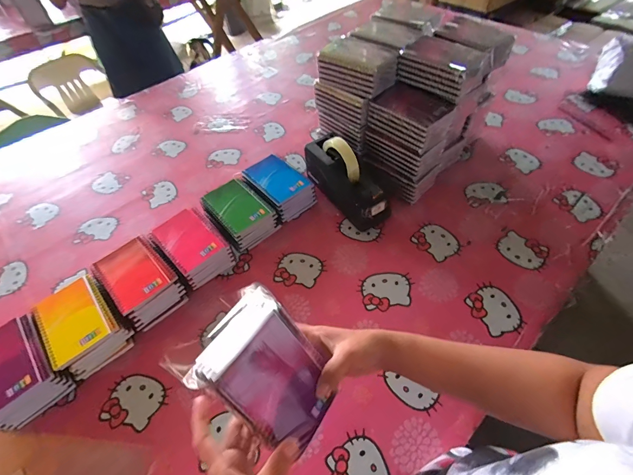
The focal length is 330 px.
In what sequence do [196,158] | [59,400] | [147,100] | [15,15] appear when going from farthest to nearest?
[15,15]
[147,100]
[196,158]
[59,400]

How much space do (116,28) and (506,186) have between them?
1668 millimetres

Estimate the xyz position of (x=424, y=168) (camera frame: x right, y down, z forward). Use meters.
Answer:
(0.203, -0.131, 0.622)

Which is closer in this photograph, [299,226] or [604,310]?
[299,226]

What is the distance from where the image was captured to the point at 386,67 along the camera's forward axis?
0.60 m

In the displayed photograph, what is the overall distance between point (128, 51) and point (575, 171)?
1756mm

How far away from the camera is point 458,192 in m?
0.69

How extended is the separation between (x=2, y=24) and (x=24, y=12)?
0.941 ft

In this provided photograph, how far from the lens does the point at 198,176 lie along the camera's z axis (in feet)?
2.54

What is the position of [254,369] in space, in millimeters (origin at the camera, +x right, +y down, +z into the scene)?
(-58, 124, 308)

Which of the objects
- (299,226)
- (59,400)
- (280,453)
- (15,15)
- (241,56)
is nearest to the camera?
(280,453)

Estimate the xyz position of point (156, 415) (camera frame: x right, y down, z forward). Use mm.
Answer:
(-227, 252, 468)

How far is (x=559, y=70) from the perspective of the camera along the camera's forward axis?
966 millimetres

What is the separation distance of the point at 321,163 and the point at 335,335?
372 mm

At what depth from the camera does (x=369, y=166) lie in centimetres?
68.5

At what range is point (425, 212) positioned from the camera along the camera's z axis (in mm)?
653

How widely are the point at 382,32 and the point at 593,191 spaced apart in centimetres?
54.7

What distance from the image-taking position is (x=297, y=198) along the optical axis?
65.2 centimetres

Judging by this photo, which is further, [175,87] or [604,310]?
[604,310]

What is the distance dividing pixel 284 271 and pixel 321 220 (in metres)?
0.14

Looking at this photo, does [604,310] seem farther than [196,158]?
Yes

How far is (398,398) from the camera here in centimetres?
46.5

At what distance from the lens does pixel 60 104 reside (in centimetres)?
198.4
